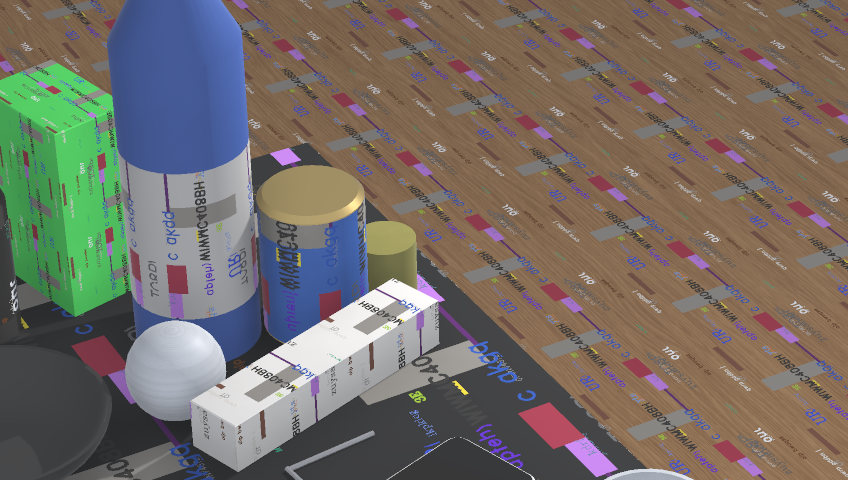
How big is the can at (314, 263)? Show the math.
Real size ≈ 10.8 cm
Edge pixels: (308, 165), (318, 322)
Size in pixels = √((318 - 308)² + (322 - 165)²) = 157 px
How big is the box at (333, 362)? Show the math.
Real size ≈ 19.9 cm
Edge pixels: (196, 446), (437, 300)
Size in pixels = √((437 - 196)² + (446 - 300)²) = 282 px
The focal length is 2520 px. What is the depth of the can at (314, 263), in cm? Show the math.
Depth = focal length × real size / size in pixels = 2520 × 10.8 / 157 = 173.4 cm
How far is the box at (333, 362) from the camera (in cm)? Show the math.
Depth = focal length × real size / size in pixels = 2520 × 19.9 / 282 = 177.8 cm
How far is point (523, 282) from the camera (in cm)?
290.3
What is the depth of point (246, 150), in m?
1.680
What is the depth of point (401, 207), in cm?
304.5
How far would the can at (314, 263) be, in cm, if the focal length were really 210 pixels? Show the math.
Depth = focal length × real size / size in pixels = 210 × 10.8 / 157 = 14.4 cm
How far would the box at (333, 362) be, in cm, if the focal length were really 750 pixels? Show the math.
Depth = focal length × real size / size in pixels = 750 × 19.9 / 282 = 52.9 cm
